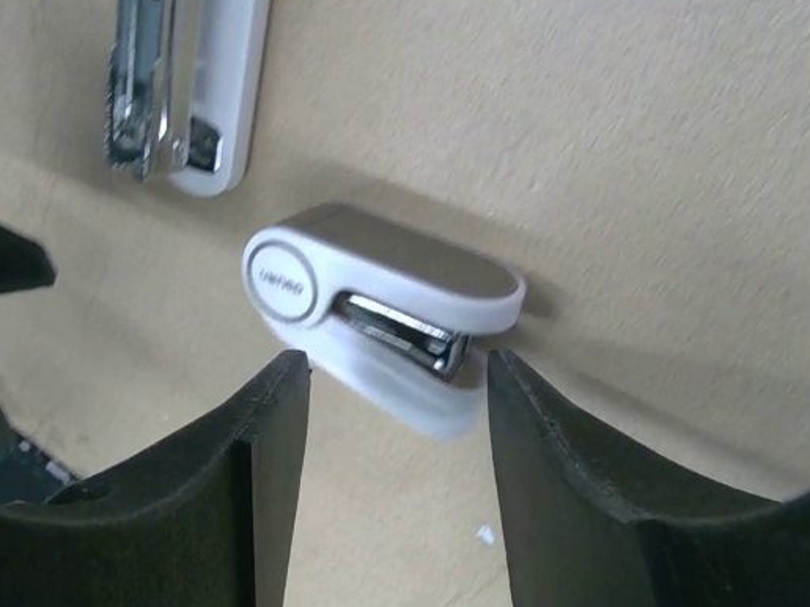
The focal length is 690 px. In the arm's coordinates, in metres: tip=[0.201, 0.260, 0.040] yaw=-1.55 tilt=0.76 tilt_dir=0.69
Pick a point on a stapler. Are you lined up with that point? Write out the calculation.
Stapler: pixel (379, 297)
Where the gripper would land, going straight down: (410, 353)
Offset right in the picture ≈ -0.007 m
Offset up in the picture ≈ 0.012 m
Picture right, in the arm's axes = (cos(yaw), sin(yaw)) = (cos(-1.55), sin(-1.55)) = (0.021, -1.000)
Picture up, in the arm's axes = (-sin(yaw), cos(yaw)) = (1.000, 0.021)
Move = offset right × picture right + offset up × picture up = -0.007 × (0.021, -1.000) + 0.012 × (1.000, 0.021) = (0.012, 0.007) m
Target = tip + move = (0.201, 0.260) + (0.012, 0.007) = (0.213, 0.267) m
Distance to move = √(0.012² + 0.007²) = 0.014 m
Lined up (within 0.02 m)? 0.014 < 0.02, so yes
